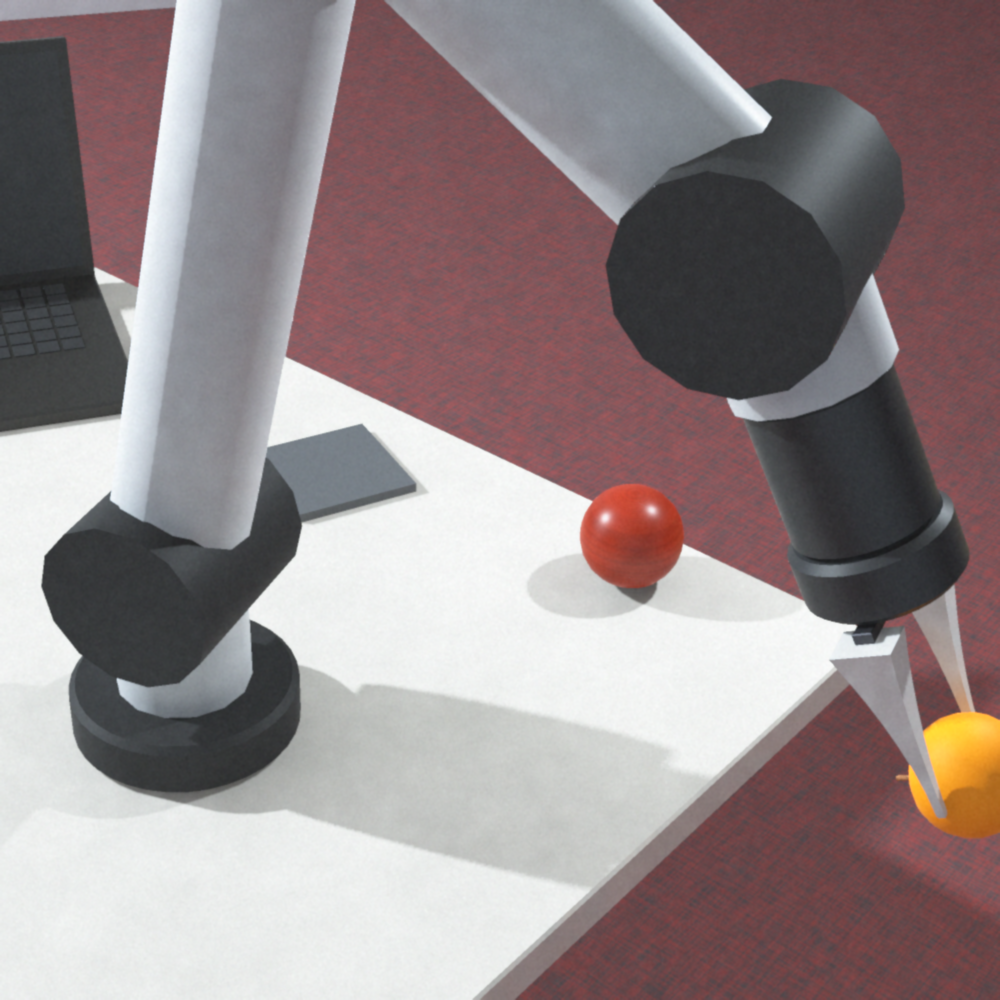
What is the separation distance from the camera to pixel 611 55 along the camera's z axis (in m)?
0.761

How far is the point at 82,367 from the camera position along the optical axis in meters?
1.432

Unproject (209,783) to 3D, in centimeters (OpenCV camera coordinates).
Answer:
(-16.5, 16.1, 105.9)

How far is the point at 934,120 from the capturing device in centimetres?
411.0

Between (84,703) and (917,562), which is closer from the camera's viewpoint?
(917,562)

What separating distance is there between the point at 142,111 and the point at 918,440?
11.181 ft

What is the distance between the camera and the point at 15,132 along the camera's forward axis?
1496 mm

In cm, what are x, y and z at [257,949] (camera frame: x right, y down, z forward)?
(-12.6, 23.4, 96.8)

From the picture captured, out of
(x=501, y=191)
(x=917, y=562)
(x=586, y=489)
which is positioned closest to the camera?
(x=917, y=562)

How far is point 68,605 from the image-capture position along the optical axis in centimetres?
102.0

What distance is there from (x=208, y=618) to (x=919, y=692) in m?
1.650

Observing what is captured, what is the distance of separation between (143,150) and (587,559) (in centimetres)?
283.4

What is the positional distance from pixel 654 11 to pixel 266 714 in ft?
1.577

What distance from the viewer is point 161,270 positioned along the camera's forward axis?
899 millimetres

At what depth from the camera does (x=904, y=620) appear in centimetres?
259.7

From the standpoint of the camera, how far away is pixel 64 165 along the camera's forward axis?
1519 millimetres

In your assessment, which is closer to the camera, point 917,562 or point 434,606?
point 917,562
